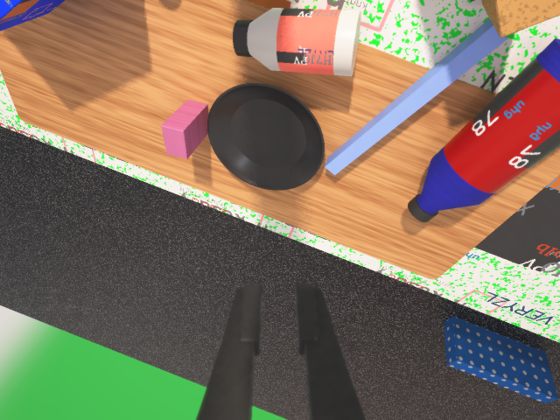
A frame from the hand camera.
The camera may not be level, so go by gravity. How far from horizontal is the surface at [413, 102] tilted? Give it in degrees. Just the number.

0

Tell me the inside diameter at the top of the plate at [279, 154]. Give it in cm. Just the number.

13.7

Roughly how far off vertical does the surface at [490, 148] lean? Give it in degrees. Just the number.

56

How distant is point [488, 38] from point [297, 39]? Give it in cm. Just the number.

14.9

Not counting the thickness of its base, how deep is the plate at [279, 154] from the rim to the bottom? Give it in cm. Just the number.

1.5

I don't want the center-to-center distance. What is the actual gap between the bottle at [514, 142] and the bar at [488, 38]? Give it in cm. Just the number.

2.6

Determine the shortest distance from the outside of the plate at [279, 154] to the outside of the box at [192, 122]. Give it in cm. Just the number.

0.6

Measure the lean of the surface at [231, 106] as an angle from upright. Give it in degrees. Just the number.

59

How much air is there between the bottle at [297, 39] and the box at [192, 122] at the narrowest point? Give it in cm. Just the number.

9.0

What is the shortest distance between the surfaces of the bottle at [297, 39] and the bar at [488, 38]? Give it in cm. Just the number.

5.3

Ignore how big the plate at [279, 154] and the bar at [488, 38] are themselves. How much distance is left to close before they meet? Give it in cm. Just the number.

0.5

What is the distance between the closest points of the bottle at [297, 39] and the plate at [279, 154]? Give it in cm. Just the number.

2.1

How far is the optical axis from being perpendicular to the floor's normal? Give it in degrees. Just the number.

43

